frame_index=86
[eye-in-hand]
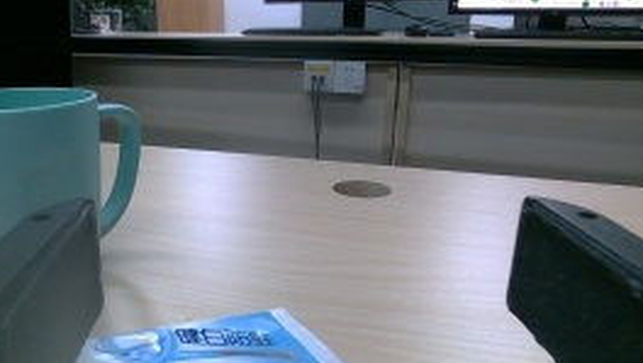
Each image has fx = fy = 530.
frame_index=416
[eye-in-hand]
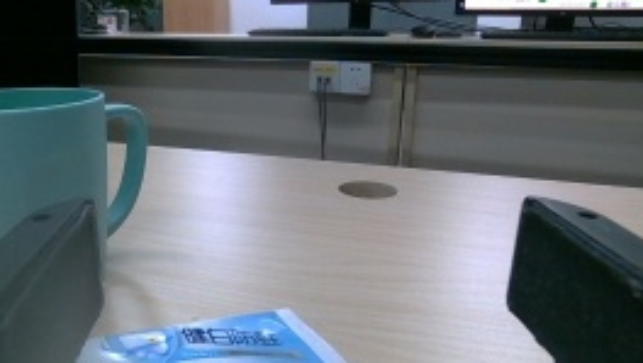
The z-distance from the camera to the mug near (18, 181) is 0.22 m.
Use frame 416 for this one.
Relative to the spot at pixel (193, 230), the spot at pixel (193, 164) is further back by 0.16 m.
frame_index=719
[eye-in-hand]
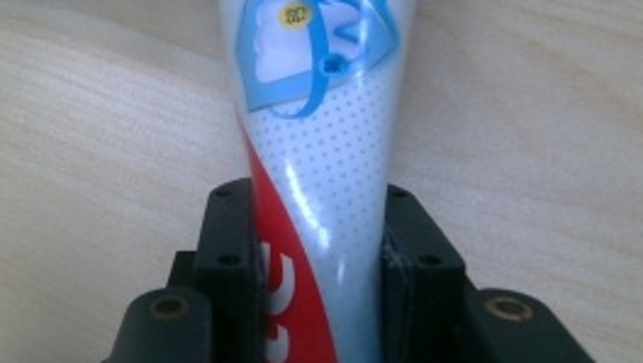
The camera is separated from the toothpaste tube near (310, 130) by 0.08 m.
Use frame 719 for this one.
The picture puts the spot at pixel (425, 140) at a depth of 0.13 m.
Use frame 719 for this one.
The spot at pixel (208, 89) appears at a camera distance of 0.13 m.
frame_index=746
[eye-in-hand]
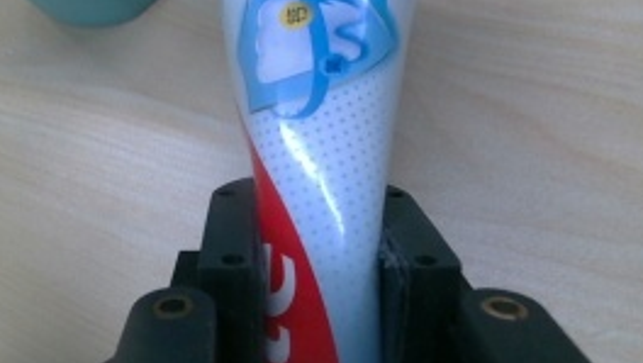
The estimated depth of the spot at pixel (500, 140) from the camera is 0.15 m.
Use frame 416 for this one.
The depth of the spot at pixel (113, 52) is 1.50 m.
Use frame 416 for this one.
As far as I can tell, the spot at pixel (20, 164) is 0.22 m from the camera.
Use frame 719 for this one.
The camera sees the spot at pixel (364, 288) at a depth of 0.08 m.
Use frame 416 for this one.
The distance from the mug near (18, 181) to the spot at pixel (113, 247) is 0.11 m.
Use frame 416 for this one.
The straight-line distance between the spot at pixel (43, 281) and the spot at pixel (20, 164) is 0.18 m.
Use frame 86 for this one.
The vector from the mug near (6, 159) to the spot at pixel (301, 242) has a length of 0.19 m.
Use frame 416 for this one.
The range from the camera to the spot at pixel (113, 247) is 0.33 m.
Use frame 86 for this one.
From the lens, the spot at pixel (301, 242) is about 0.34 m away.
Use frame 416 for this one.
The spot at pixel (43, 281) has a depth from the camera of 0.07 m.
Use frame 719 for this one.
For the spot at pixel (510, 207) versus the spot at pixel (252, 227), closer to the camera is the spot at pixel (252, 227).
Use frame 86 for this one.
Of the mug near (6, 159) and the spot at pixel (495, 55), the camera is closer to the mug near (6, 159).
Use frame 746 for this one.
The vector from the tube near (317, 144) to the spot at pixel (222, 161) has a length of 0.08 m.
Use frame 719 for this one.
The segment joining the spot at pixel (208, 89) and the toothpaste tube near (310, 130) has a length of 0.06 m.
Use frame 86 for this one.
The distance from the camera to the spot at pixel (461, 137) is 1.50 m.
